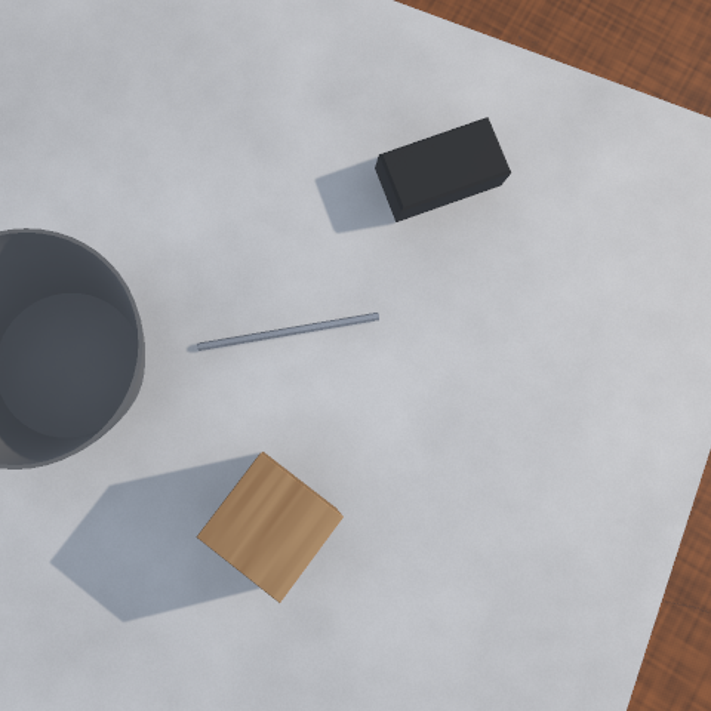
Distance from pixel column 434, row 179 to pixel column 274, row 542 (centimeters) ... 15.4
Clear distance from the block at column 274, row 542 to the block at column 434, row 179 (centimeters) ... 11.0
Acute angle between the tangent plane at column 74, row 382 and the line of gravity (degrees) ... 90
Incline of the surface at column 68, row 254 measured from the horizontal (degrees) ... 80
